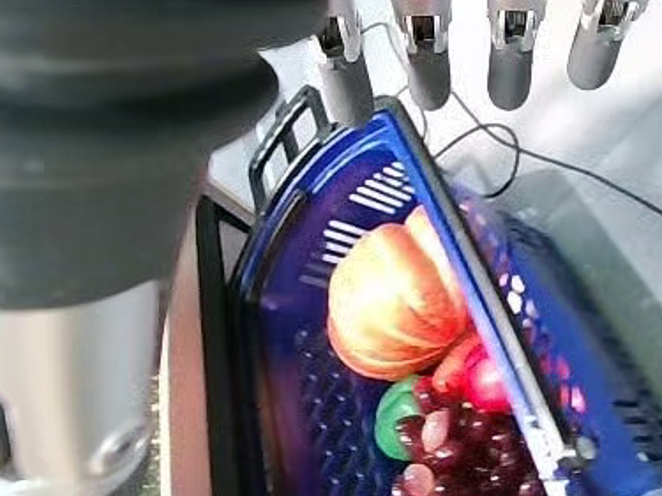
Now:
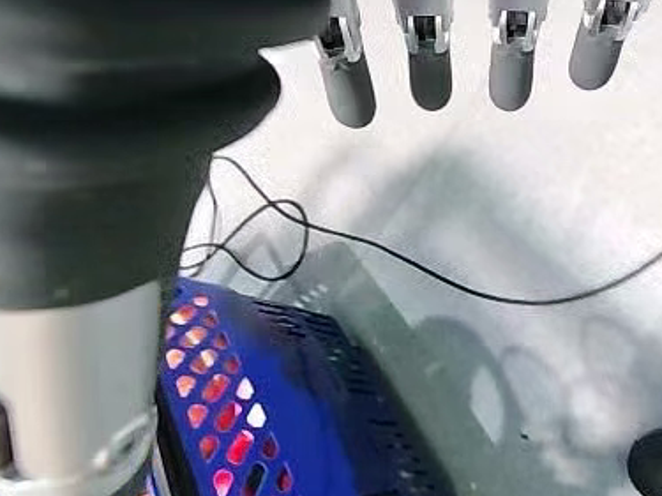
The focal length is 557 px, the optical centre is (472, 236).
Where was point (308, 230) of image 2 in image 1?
[519, 154]
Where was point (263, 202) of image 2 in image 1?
[474, 124]
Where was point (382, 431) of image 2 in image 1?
[613, 350]
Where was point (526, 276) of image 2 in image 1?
out of view
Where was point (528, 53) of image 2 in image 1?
on the gripper
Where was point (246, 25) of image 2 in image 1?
on the gripper
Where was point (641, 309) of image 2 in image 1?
out of view
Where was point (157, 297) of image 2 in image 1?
on the gripper
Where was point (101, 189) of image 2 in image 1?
on the gripper
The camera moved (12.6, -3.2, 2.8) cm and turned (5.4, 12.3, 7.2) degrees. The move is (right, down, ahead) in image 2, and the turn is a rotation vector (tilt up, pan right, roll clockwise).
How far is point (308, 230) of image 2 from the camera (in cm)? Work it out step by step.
In image 1: (519, 154)
Lens distortion: small
Corrected for the turn = (519, 154) rotated by (-5.4, -12.3, -7.2) degrees = (392, 209)
Parallax in x = 392 − 308 = 84 px
Pixels from centre = 392 − 472 = -80 px
Depth = (focal length × move right − pixels from centre × move ahead) ÷ parallax = (557 × 12.6 − (-80) × 2.8) ÷ 84 = (7018.2 − (-224)) ÷ 84 = 7242.2 ÷ 84 = 86.2 cm
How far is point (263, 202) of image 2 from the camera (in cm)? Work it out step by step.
In image 1: (474, 124)
Lens distortion: small
Corrected for the turn = (474, 124) rotated by (-5.4, -12.3, -7.2) degrees = (343, 184)
Parallax in x = 343 − 263 = 80 px
Pixels from centre = 343 − 472 = -129 px
Depth = (focal length × move right − pixels from centre × move ahead) ÷ parallax = (557 × 12.6 − (-129) × 2.8) ÷ 80 = (7018.2 − (-361.2)) ÷ 80 = 7379.4 ÷ 80 = 92.2 cm
